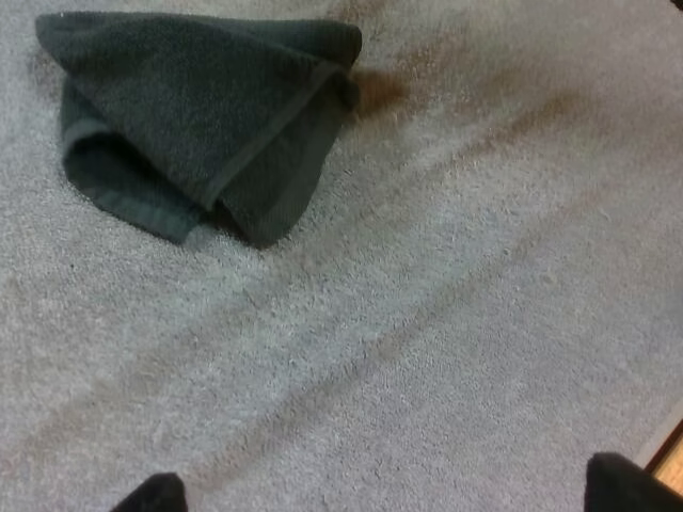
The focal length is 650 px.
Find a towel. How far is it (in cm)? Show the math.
Position in the image: (200, 117)
Edges: (61, 123), (336, 135)
Apparent size = sqrt((336 - 61)^2 + (135 - 123)^2) = 275 px
Physical size: about 14.8 cm
Depth = focal length * physical size / apparent size = 650 * 14.8 / 275 = 35.0 cm
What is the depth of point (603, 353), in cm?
36.9
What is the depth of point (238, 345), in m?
0.318
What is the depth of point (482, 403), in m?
0.336
